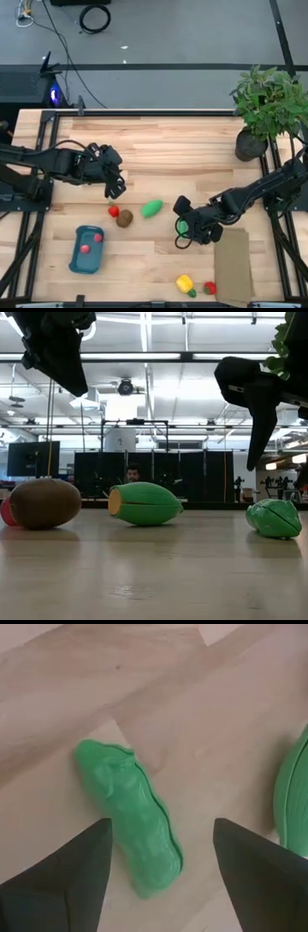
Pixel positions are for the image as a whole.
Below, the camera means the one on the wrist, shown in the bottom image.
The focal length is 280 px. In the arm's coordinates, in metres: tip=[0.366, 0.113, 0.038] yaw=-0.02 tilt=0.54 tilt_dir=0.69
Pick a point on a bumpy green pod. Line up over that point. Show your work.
Bumpy green pod: at (129, 822)
Spot straight below the gripper: (137, 817)
Offset right in the picture ≈ -0.003 m
Offset up in the picture ≈ -0.003 m
Picture right, in the arm's axes = (cos(yaw), sin(yaw)) = (cos(-0.02), sin(-0.02)) = (1.000, -0.020)
Picture up, in the arm's axes = (-sin(yaw), cos(yaw)) = (0.020, 1.000)
Move = offset right × picture right + offset up × picture up = -0.003 × (1.000, -0.020) + (-0.003) × (0.020, 1.000) = (-0.003, -0.003) m
New position = tip + move = (0.366, 0.113) + (-0.003, -0.003) = (0.363, 0.110) m
Length of the move = √((-0.003)² + (-0.003)²) = 0.004 m
Lined up already (within 0.02 m)? 0.004 < 0.02, so yes
